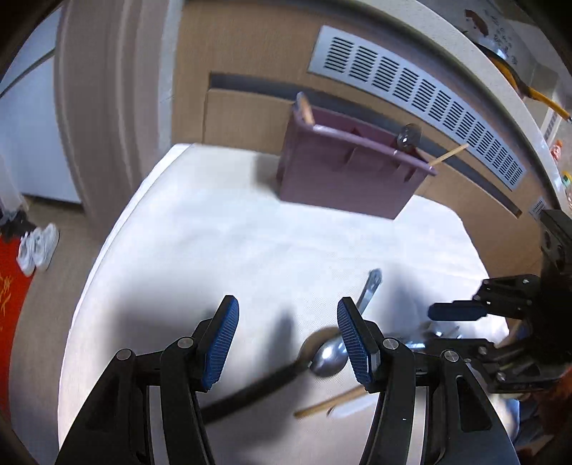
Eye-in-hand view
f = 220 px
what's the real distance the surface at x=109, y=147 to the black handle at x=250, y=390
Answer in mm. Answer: Just about 309mm.
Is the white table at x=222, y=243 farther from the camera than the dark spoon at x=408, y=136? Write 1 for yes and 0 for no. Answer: 0
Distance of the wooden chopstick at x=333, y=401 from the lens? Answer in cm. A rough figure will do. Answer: Roughly 13cm.
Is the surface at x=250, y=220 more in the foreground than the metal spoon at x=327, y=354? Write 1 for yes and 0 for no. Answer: 0
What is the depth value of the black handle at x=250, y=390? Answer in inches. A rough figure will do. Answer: 5in from the camera.
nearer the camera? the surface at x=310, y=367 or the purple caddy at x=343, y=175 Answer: I'd say the surface at x=310, y=367.
